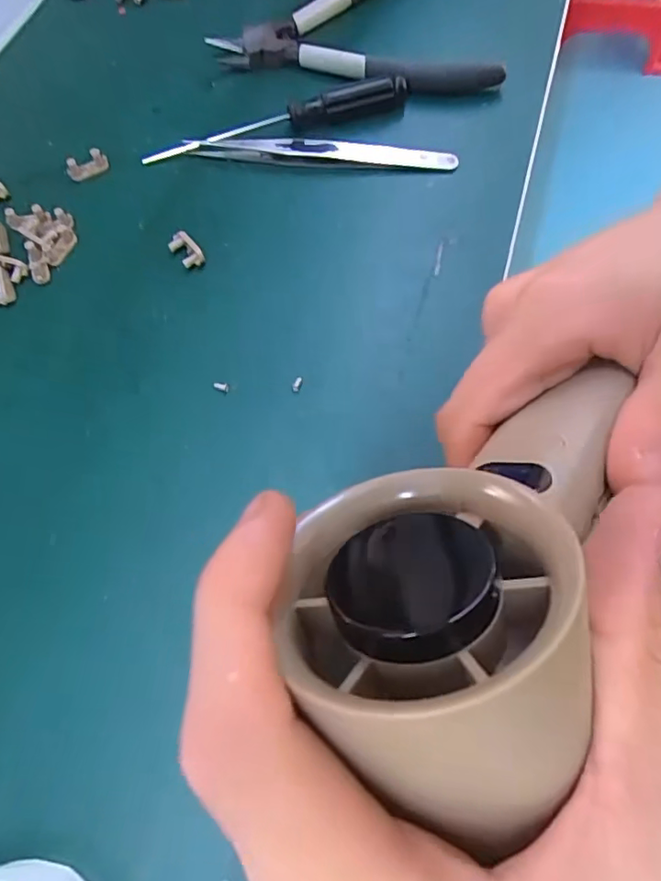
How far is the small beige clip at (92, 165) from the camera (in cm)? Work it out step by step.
Edges: (66, 173), (107, 156)
Actual span across the line of sight ~ 2.1 cm
Span in the image = sqrt((107 - 66)**2 + (173 - 156)**2) = 44 px
Focal length ~ 550 px
Depth = focal length * actual span / span in the image = 550 * 2.1 / 44 = 26.2 cm
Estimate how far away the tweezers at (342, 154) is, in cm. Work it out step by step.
Edges: (199, 145), (459, 161)
Actual span across the line of sight ~ 12.5 cm
Span in the image = sqrt((459 - 199)**2 + (161 - 145)**2) = 260 px
Depth = focal length * actual span / span in the image = 550 * 12.5 / 260 = 26.4 cm
